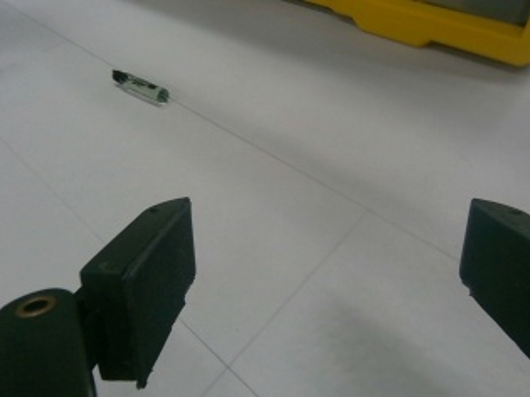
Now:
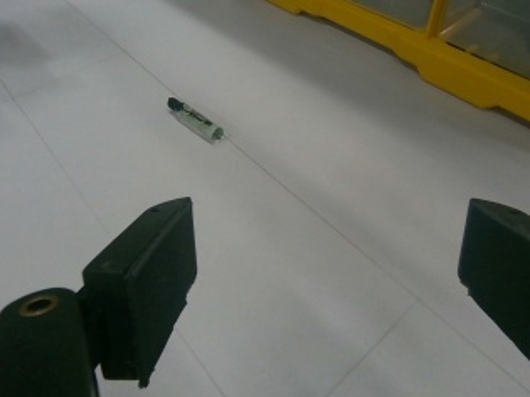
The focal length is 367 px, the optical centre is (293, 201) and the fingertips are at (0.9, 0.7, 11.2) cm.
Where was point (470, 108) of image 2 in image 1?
[407, 49]
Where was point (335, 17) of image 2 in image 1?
out of view
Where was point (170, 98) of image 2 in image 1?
[114, 71]
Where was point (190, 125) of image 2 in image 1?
[137, 93]
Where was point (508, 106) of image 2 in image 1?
[442, 39]
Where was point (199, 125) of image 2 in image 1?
[144, 91]
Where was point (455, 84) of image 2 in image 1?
[390, 28]
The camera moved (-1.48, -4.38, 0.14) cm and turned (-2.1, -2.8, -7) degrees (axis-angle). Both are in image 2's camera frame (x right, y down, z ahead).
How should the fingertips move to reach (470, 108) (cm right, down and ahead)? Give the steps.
Same point in image 1: (407, 49)
Lens distortion: small
With the camera's turn undone = (407, 49) rotated by (2.1, 2.8, 7) degrees = (448, 47)
Disparity in y = 47 - 108 = -61 px
Pixels from centre = 47 - 201 = -154 px
Depth = (focal length * move down - pixels from centre * move ahead) / disparity = (367 * (-4.38) - (-154) * 0.14) / (-61) = (-1607.46 - (-21.56)) / (-61) = -1585.9 / (-61) = 26.0 cm
Right of the camera = (x - centre x) * depth / focal length = (470 - 293) * 26.0 / 367 = 12.5 cm
Down from the camera = (y - centre y) * depth / focal length = (108 - 201) * 26.0 / 367 = -6.6 cm
From the fingertips = (right, down, depth) - fingertips = (12.5, -6.6, 26.0) - (0.9, 0.7, 11.2) = (11.6, -7.3, 14.8) cm
Between the fingers? no
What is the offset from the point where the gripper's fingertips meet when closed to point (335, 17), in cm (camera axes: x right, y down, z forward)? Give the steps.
Same point in image 1: out of view, so can't triangulate
Depth by eye: about 30.8 cm
Right of the camera = (x - centre x) * depth / focal length = (335 - 293) * 30.8 / 367 = 3.5 cm
Down from the camera = (y - centre y) * depth / focal length = (17 - 201) * 30.8 / 367 = -15.4 cm
From the fingertips = (right, down, depth) - fingertips = (3.5, -15.4, 30.8) - (0.9, 0.7, 11.2) = (2.6, -16.1, 19.6) cm
Between the fingers? no
